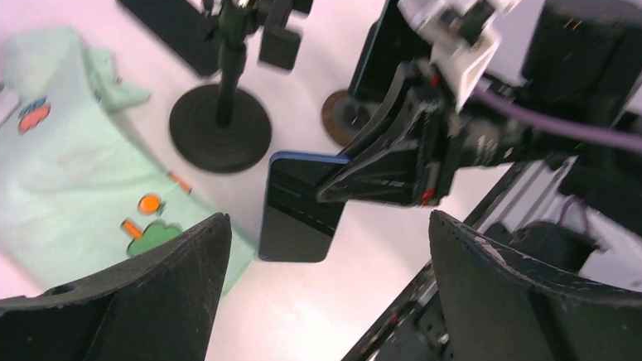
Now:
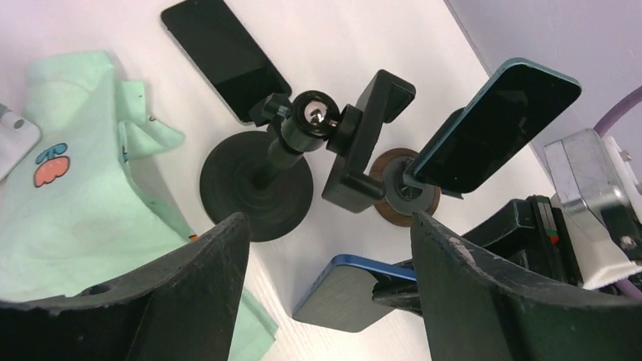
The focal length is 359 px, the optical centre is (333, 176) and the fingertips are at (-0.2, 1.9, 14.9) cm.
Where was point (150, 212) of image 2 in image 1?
[127, 142]
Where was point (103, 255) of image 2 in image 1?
[89, 187]
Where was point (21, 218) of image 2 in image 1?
[11, 159]
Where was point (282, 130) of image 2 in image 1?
[222, 27]
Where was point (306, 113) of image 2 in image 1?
out of view
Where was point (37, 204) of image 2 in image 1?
[25, 145]
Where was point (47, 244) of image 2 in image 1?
[37, 177]
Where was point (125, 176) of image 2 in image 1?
[100, 110]
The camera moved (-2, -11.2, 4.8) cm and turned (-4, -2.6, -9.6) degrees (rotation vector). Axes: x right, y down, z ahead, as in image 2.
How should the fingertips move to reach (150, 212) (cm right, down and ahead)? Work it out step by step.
In image 1: (127, 142)
Lens distortion: small
Without the rotation = (127, 142) rotated by (4, 2.6, 9.6) degrees = (156, 85)
Shift in y = 85 - 212 = -127 px
Pixels from centre = 85 - 176 = -91 px
Depth = (focal length · move down - pixels from centre · move ahead) / shift = (359 · (-11.2) - (-91) · 4.8) / (-127) = (-4020.8 - (-436.8)) / (-127) = -3584 / (-127) = 28.2 cm
Right of the camera = (x - centre x) · depth / focal length = (150 - 333) · 28.2 / 359 = -14.4 cm
Down from the camera = (y - centre y) · depth / focal length = (212 - 176) · 28.2 / 359 = 2.8 cm
Offset = (right, down, depth) - fingertips = (-14.4, 2.8, 28.2) - (-0.2, 1.9, 14.9) = (-14.2, 0.9, 13.3) cm
Between the fingers? no
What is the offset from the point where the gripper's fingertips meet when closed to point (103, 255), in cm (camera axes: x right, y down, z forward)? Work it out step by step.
In image 1: (89, 187)
Lens distortion: small
Without the rotation = (89, 187) rotated by (4, 2.6, 9.6) degrees = (115, 124)
Shift in y = 124 - 255 = -131 px
Pixels from centre = 124 - 176 = -52 px
Depth = (focal length · move down - pixels from centre · move ahead) / shift = (359 · (-11.2) - (-52) · 4.8) / (-131) = (-4020.8 - (-249.6)) / (-131) = -3771.2 / (-131) = 28.8 cm
Right of the camera ≈ -18.6 cm
Down from the camera ≈ 6.4 cm
Offset = (right, down, depth) - fingertips = (-18.6, 6.4, 28.8) - (-0.2, 1.9, 14.9) = (-18.4, 4.5, 13.9) cm
Between the fingers? no
